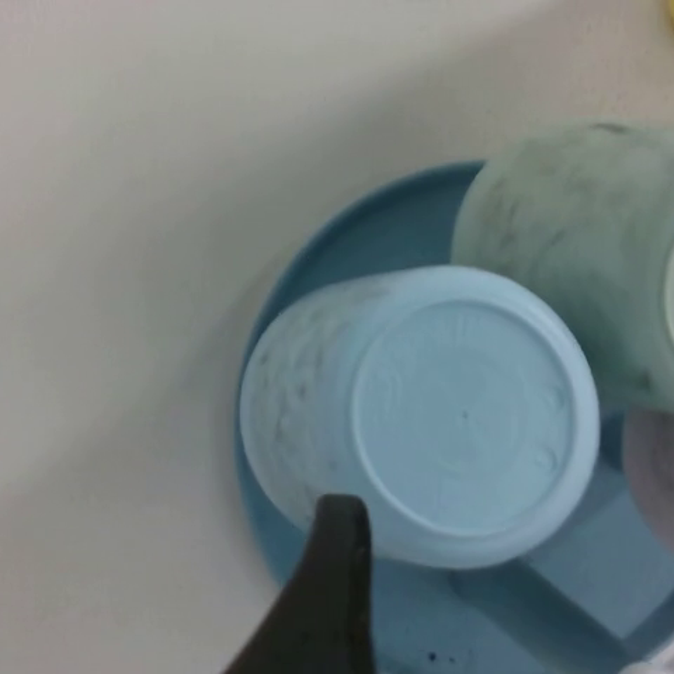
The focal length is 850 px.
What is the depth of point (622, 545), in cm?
31.9
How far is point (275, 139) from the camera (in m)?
0.32
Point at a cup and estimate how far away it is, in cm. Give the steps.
Pixel: (430, 392)
Edges: (419, 270), (419, 563)
Size in the image = 563 − 270 = 293 px
Actual size ≈ 5.6 cm
Depth = focal length × actual size ÷ size in the image = 850 × 5.6 ÷ 293 = 16.2 cm
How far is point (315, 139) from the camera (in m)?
0.32
